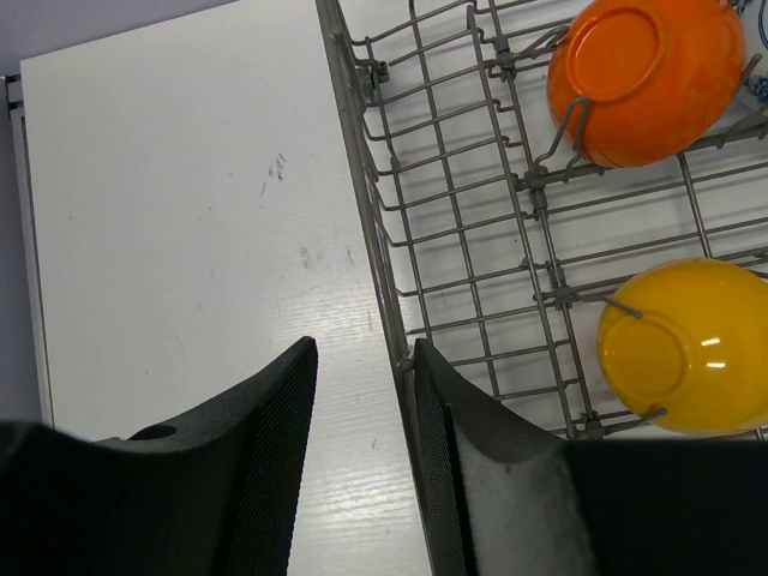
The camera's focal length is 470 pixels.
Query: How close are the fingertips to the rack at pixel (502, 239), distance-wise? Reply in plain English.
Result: Estimated at 26.1 centimetres.
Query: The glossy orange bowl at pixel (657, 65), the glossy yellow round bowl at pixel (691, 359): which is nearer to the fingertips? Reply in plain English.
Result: The glossy yellow round bowl is closer.
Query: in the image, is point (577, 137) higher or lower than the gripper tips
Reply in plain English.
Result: Point (577, 137) is higher in the image.
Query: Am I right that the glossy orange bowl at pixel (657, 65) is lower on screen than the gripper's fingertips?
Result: No.
